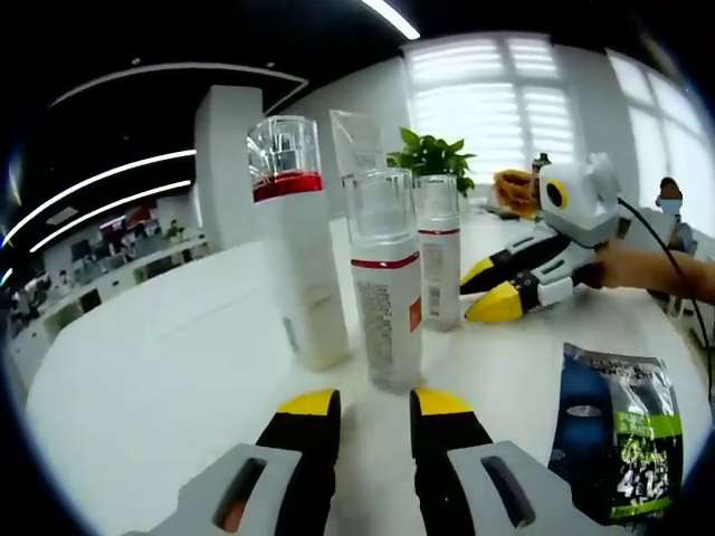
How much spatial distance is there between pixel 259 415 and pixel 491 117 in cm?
251.9

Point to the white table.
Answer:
(156, 357)

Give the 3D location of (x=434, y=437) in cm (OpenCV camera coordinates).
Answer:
(2.4, 5.6, 7.1)

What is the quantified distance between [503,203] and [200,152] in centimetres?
304.6

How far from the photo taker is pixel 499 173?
867 millimetres

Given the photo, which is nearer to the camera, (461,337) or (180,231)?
(461,337)

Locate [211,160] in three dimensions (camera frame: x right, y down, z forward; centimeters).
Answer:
(-164.7, -128.5, 182.8)

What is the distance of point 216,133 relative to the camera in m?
1.767

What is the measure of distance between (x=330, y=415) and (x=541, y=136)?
8.178 feet

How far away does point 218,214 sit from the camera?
80.01 inches

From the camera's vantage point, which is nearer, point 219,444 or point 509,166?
point 219,444

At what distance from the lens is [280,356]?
177 millimetres

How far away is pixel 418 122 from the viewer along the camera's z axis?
6.522 feet

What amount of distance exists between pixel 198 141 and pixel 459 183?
3001 millimetres

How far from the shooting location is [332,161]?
2.679 m

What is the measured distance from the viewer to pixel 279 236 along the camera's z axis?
122 mm

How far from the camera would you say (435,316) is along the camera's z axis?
7.21 inches

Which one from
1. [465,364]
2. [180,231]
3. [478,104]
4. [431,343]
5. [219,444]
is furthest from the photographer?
[180,231]
